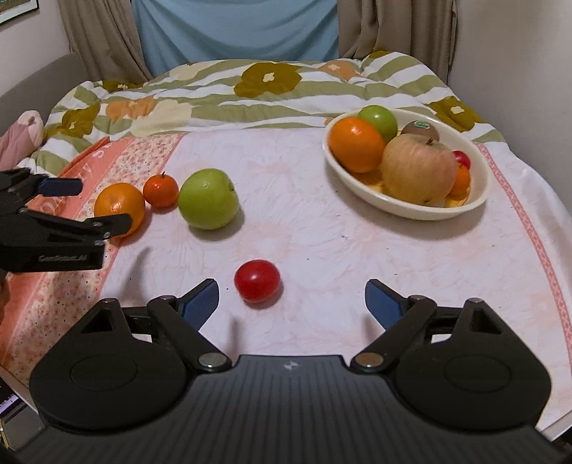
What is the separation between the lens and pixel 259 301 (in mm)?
185

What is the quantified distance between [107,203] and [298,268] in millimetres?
196

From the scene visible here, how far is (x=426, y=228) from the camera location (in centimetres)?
23.1

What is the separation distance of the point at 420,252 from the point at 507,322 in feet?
0.352

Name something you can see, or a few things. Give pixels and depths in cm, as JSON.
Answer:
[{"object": "cream bowl", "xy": [411, 209], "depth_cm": 20.4}, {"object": "red cherry tomato", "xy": [257, 280], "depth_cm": 18.2}, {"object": "floral striped quilt", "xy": [215, 93], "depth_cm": 88.6}]

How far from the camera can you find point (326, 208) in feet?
0.835

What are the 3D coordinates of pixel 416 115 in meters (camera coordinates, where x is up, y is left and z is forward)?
(0.146, -0.175, 0.317)

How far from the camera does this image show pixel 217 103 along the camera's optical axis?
2.720 feet

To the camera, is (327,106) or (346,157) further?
(327,106)

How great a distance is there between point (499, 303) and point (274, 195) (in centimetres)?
24.3

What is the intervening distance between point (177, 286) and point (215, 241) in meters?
0.054

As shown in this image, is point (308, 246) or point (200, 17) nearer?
point (308, 246)

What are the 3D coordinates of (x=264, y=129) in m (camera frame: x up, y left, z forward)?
(0.131, 0.035, 0.363)

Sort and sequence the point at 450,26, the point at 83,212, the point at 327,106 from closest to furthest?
the point at 83,212 → the point at 327,106 → the point at 450,26

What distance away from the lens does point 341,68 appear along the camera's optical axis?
3.293 feet

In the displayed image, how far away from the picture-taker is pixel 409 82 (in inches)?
34.83

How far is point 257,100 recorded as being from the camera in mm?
819

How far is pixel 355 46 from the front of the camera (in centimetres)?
107.1
